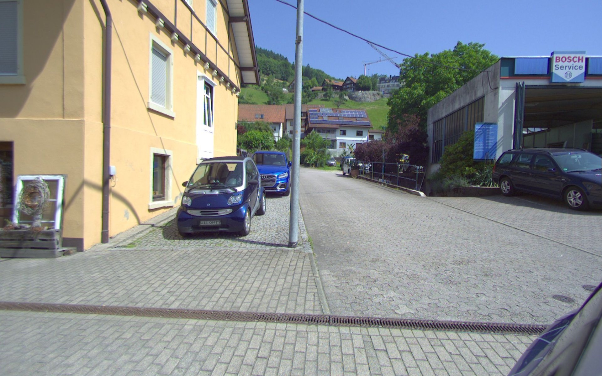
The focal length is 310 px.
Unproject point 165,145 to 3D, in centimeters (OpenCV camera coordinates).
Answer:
(-355, -101, 842)

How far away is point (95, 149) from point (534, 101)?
1947cm

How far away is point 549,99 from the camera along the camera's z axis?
52.0 feet

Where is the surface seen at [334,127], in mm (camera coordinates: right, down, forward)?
(8546, -12602, 71540)

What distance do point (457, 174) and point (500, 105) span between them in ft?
10.6

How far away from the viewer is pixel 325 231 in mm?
6594

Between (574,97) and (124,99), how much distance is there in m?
20.1

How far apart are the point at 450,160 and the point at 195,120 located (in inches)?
450

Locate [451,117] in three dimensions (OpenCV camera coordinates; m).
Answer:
(9.35, -3.87, 18.79)

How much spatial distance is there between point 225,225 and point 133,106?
3510mm

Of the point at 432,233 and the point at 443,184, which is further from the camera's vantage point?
the point at 443,184

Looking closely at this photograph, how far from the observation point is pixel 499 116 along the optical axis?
1315 cm

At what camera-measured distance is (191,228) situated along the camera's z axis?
6228 millimetres

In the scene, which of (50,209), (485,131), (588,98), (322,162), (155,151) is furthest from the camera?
(322,162)

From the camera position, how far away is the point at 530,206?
8469 mm

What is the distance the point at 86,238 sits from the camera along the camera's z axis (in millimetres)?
5749

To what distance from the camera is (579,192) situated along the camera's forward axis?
7.81 metres

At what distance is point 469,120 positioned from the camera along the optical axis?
16.4 metres

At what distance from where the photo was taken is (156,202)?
322 inches

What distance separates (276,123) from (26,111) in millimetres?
72304

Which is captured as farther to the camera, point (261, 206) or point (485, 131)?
point (485, 131)

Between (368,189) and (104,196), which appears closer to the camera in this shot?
(104,196)

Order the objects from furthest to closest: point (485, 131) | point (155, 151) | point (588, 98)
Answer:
point (588, 98) > point (485, 131) > point (155, 151)
